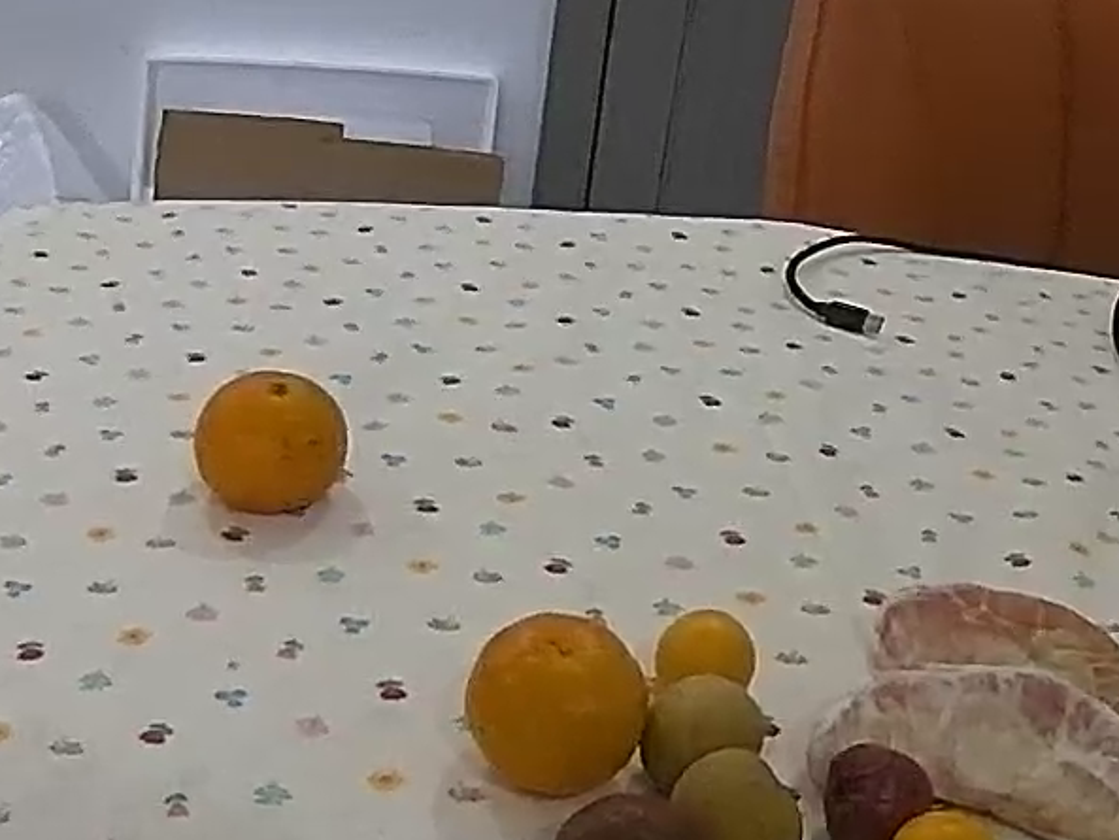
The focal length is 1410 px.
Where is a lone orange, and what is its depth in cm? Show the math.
Position in the image: (270, 440)
Edge pixels: (191, 444), (348, 444)
Size in the image = 348 - 191 = 157 px
Physical size: about 4.3 cm
Distance from the camera = focal length * physical size / size in the image = 1410 * 4.3 / 157 = 38.6 cm
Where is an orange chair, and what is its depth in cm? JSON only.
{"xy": [1078, 100], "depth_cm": 80.7}
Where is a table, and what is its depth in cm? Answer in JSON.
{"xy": [248, 780], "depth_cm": 29.2}
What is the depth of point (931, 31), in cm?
73.1
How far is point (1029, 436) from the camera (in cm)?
49.4
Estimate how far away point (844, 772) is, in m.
0.293
